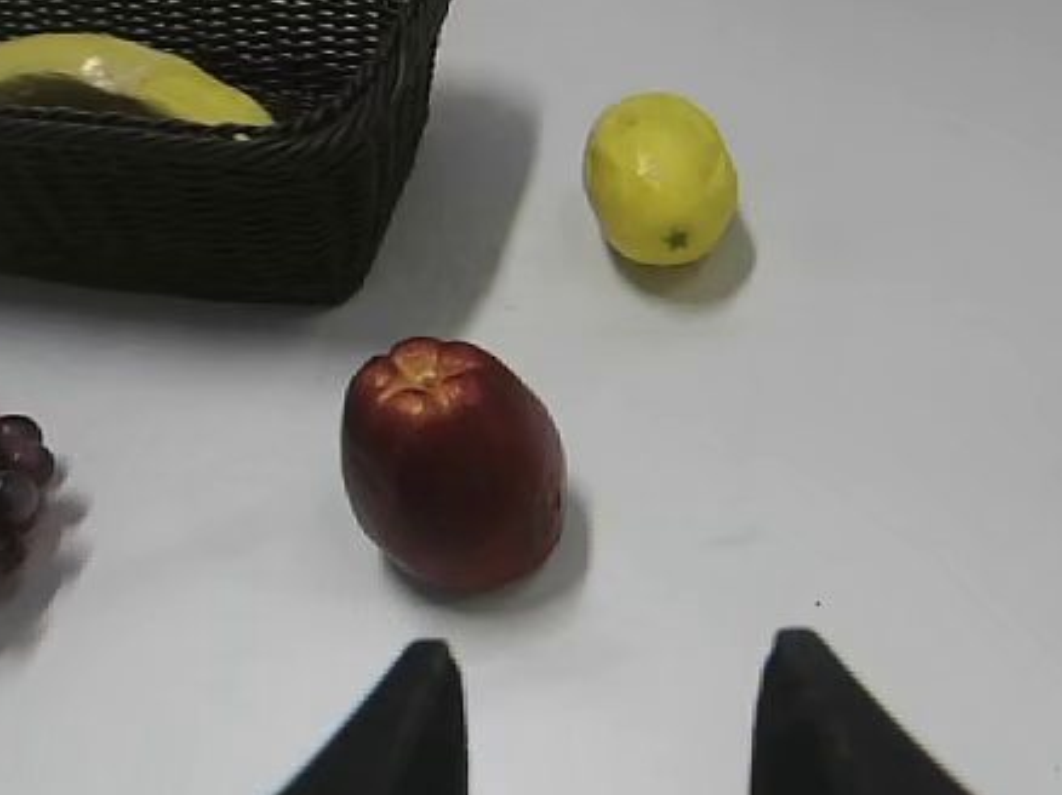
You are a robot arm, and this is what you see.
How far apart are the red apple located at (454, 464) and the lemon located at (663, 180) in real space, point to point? 17.0cm
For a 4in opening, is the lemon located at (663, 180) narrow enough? yes
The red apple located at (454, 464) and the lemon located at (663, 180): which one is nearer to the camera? the red apple
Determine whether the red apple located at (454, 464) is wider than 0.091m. no
